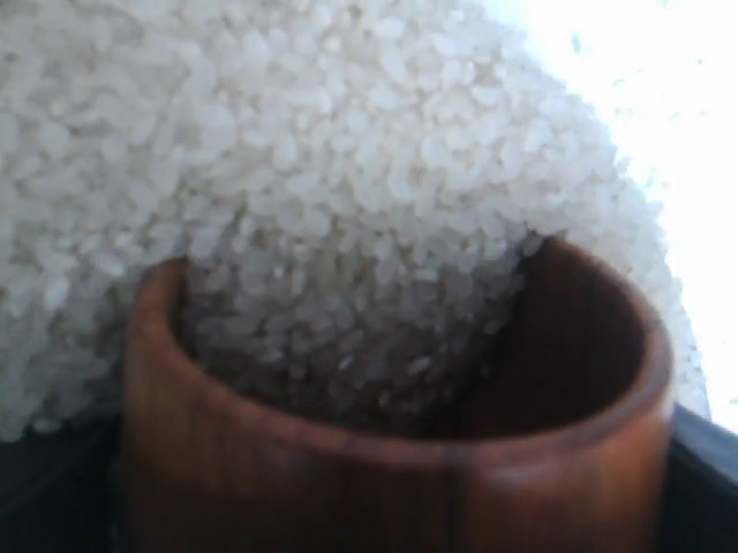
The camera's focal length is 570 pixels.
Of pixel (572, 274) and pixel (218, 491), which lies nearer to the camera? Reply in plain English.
Of pixel (572, 274) and pixel (218, 491), the one in front from the camera's view is pixel (218, 491).

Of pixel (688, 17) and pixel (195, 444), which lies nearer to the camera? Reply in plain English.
Of pixel (688, 17) and pixel (195, 444), the one in front from the camera's view is pixel (195, 444).

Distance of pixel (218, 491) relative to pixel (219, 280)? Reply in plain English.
The distance separating pixel (219, 280) and pixel (218, 491) is roughly 34 mm.

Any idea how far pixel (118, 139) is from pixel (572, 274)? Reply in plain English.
Pixel (118, 139) and pixel (572, 274) are 73 mm apart.

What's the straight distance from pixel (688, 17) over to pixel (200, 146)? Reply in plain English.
Taking depth into account, pixel (688, 17) and pixel (200, 146) are 107 mm apart.

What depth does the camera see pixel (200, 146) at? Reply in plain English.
Looking through the camera, pixel (200, 146) is about 82 mm away.

